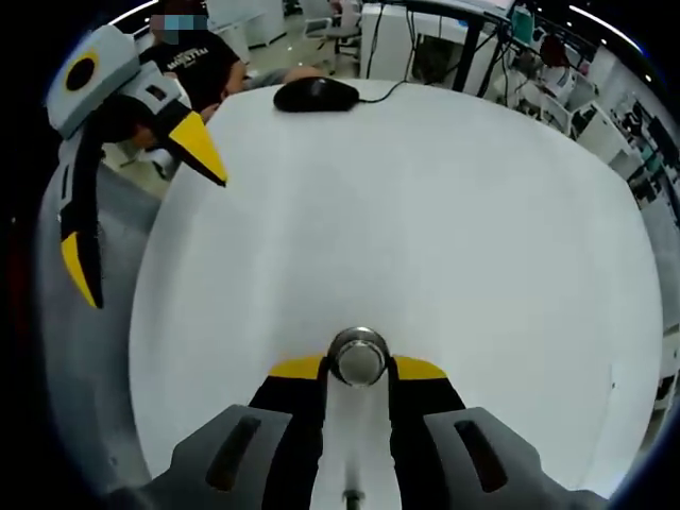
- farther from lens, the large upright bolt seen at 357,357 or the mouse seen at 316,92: mouse
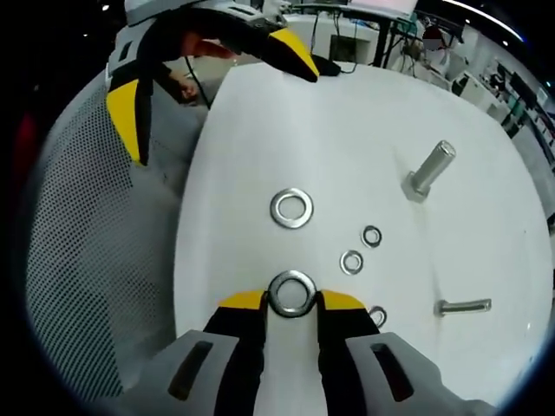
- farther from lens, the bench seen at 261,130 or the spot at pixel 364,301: bench seen at 261,130
